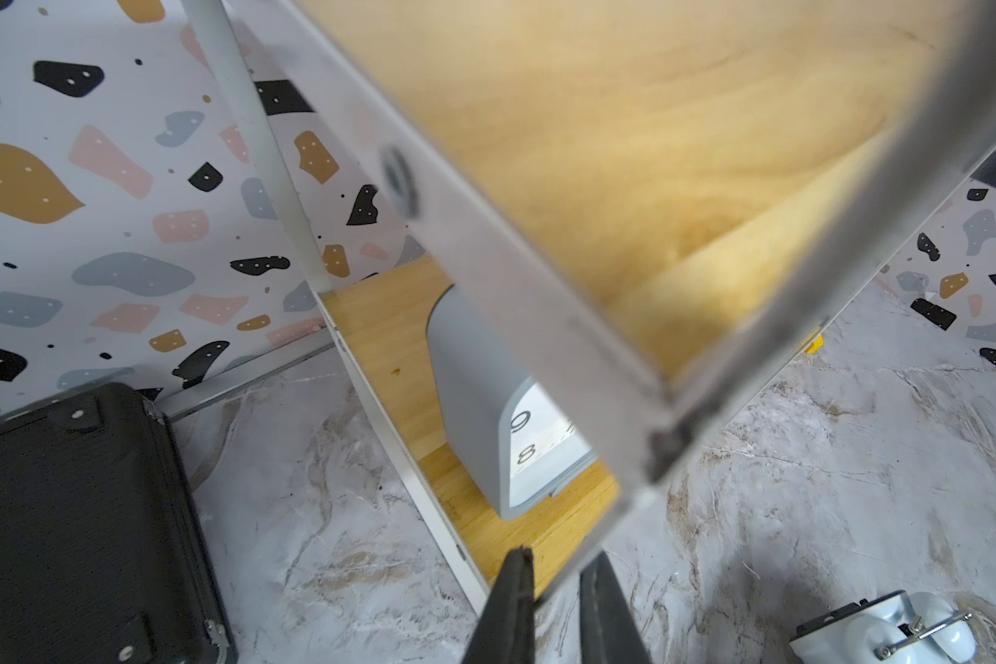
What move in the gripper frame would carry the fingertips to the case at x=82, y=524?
left 0.281 m, then down 0.111 m, then forward 0.103 m

